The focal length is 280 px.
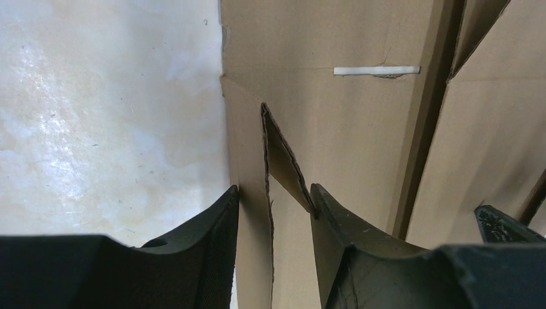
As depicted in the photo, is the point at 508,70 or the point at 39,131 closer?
the point at 39,131

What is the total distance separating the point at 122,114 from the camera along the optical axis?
0.132 meters

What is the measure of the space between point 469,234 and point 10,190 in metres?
0.323

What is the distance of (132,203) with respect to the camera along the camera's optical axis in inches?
5.88

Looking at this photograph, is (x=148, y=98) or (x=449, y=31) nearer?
(x=148, y=98)

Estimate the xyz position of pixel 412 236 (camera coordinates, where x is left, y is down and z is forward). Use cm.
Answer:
(-11.0, 6.7, 22.6)

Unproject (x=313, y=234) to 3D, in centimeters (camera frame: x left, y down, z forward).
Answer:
(-1.6, 3.5, 12.1)

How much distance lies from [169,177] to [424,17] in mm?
170

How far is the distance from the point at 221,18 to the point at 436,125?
153 mm

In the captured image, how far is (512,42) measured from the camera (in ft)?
0.575

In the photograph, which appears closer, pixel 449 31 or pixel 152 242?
pixel 152 242

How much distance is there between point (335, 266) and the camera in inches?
2.99

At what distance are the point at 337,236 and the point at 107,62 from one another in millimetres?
121

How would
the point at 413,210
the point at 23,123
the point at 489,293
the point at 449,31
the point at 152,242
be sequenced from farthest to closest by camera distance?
the point at 413,210
the point at 449,31
the point at 23,123
the point at 152,242
the point at 489,293

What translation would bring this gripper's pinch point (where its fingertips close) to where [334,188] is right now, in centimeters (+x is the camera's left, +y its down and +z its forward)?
(-3.8, 0.3, 3.7)

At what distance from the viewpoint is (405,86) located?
172 millimetres

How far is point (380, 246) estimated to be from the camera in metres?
0.069

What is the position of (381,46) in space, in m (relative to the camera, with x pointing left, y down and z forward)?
(-0.059, -0.061, 0.157)

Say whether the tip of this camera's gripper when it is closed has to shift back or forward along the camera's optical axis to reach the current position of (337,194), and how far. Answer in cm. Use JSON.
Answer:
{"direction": "forward", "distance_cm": 4.0}

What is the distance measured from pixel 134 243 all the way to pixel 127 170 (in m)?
0.046

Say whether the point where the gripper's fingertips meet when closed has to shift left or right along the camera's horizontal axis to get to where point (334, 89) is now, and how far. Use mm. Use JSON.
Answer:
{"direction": "right", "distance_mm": 33}

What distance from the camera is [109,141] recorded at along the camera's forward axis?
13.5 cm

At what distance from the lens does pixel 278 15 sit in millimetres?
136

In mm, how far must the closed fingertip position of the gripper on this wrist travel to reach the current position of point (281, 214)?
40

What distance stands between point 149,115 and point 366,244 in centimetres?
11.5

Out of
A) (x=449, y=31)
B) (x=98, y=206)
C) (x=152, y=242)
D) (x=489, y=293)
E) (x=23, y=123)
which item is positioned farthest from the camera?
(x=449, y=31)

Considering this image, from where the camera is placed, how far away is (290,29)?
0.140m
